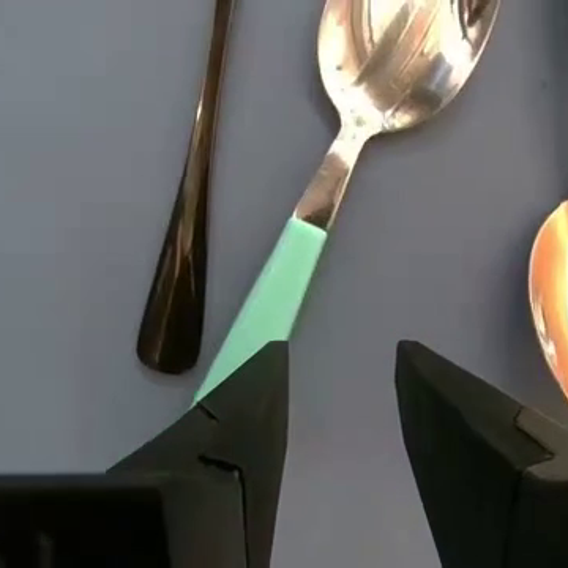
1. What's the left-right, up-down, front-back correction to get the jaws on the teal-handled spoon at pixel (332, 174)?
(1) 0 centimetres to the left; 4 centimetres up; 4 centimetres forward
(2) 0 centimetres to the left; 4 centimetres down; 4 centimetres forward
1
